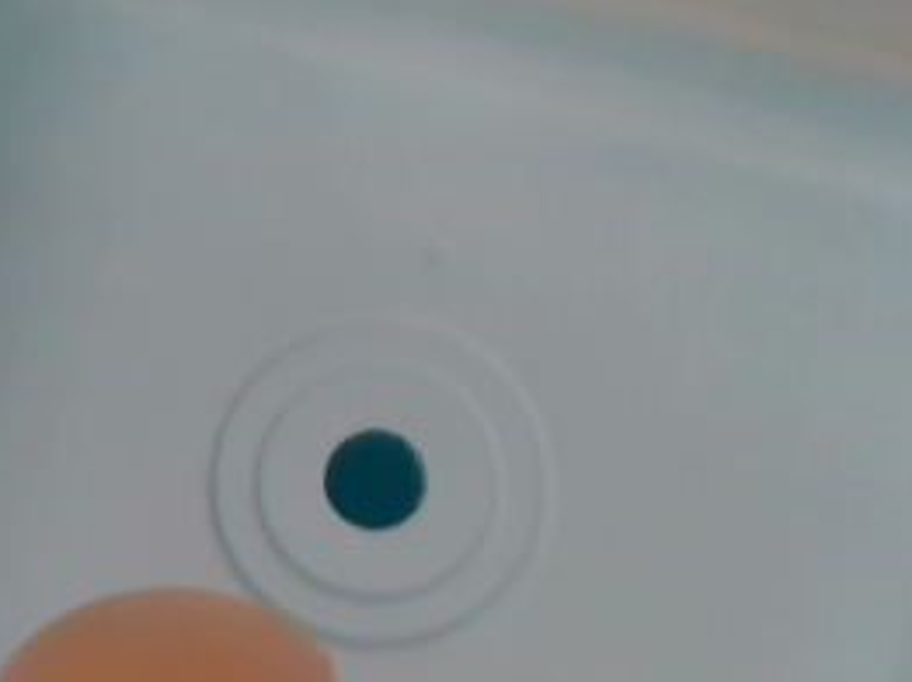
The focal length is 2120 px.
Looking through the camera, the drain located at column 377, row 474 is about 37.7 cm away.
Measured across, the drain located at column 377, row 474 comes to 5.9 cm.
